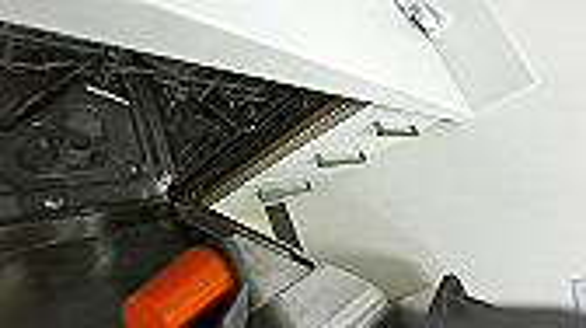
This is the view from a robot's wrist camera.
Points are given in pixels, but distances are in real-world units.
The vector from pixel (x=381, y=165) to pixel (x=479, y=273) has a length of 435mm.
Pixel (x=148, y=214) and pixel (x=273, y=273) are 466mm apart.
Pixel (x=319, y=179) has a depth from the camera of 1151mm.
Pixel (x=479, y=273) and pixel (x=36, y=148) differ in depth, and the closer of them is pixel (x=36, y=148).
The camera sees pixel (x=165, y=186) at a depth of 947mm.
